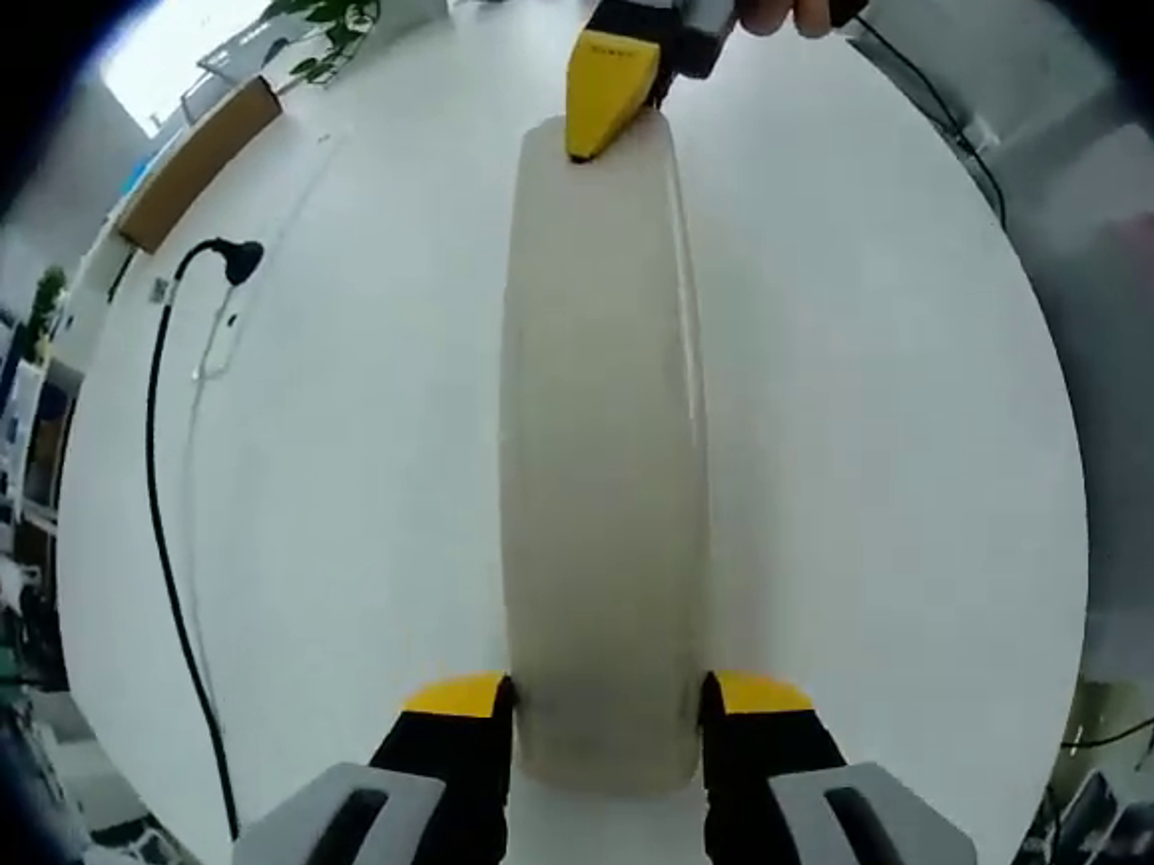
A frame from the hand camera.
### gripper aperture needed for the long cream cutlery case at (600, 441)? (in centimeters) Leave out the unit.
5.4

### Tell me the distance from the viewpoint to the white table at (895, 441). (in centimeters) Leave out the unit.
15.9

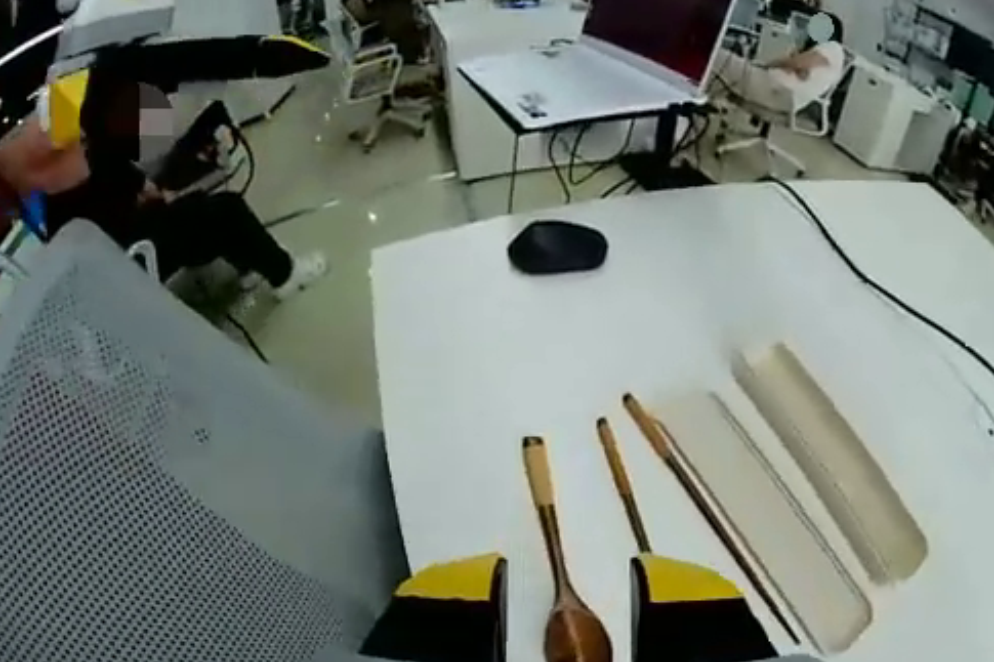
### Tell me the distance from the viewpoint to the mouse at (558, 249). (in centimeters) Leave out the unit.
42.0

